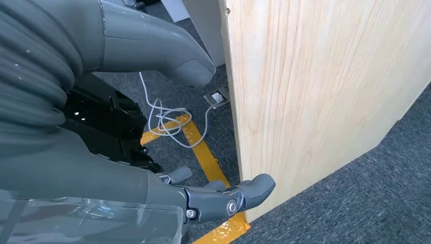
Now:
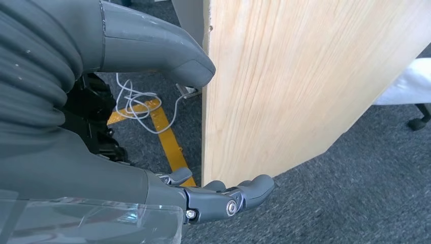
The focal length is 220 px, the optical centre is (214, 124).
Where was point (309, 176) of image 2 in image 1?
[363, 174]
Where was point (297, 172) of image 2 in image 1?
[347, 171]
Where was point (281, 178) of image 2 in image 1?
[330, 180]
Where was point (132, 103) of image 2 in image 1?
[164, 120]
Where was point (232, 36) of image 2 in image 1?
[254, 17]
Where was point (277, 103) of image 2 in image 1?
[315, 93]
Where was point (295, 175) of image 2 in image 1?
[346, 175]
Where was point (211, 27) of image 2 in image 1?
[228, 10]
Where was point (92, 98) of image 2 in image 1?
[122, 117]
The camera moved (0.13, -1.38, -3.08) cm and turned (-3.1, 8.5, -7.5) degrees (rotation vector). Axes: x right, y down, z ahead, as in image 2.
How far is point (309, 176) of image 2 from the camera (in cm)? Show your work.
Match in image 1: (363, 174)
Lens distortion: small
Corrected for the turn = (363, 174) rotated by (3.1, -8.5, 7.5) degrees = (312, 173)
Disparity in x = 312 - 309 = 3 px, too small to triangulate
Depth by eye ≈ 91.0 cm
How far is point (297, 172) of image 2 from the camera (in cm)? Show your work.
Match in image 1: (347, 171)
Lens distortion: small
Corrected for the turn = (347, 171) rotated by (3.1, -8.5, 7.5) degrees = (299, 169)
Disparity in y = 169 - 172 = -3 px, too small to triangulate
Depth by eye ≈ 91.6 cm
